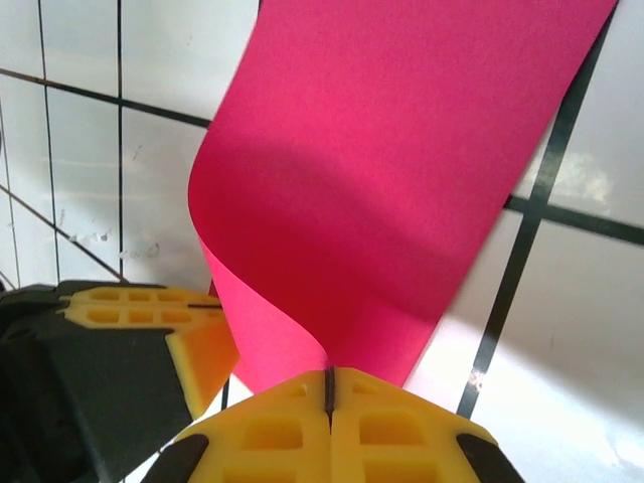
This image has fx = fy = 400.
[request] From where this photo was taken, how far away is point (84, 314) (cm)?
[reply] 13.3
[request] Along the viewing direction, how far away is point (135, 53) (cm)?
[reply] 18.6
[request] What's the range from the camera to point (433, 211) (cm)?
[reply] 10.7
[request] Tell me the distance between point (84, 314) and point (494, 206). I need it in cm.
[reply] 13.2
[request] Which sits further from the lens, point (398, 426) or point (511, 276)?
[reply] point (511, 276)
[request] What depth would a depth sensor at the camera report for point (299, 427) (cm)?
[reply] 6.9
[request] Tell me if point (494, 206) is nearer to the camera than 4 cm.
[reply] No
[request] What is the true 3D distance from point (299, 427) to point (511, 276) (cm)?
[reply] 6.4
